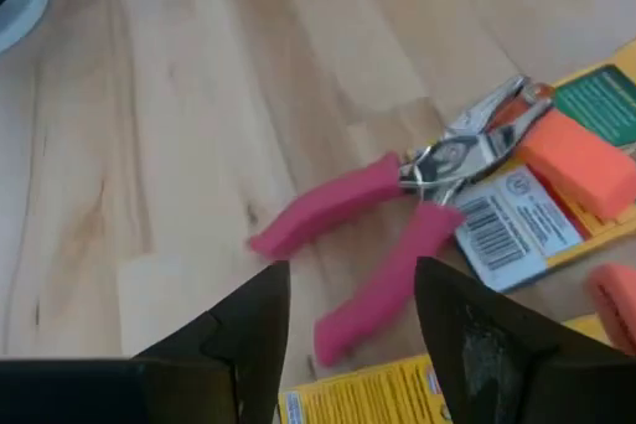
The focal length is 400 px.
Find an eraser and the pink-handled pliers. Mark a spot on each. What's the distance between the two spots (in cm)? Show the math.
Eraser: at (583, 164), depth: about 15.0 cm
Pink-handled pliers: at (437, 170), depth: about 15.7 cm
Offset in the image plane: about 5.3 cm
Depth offset = 15.7 - 15.0 = 0.7 cm
Straight-line distance = sqrt(offset in the image plane^2 + depth offset^2) = sqrt(5.3^2 + 0.7^2) = 5.3 cm
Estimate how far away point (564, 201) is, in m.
0.16
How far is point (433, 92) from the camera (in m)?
0.20
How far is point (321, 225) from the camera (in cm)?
17.3
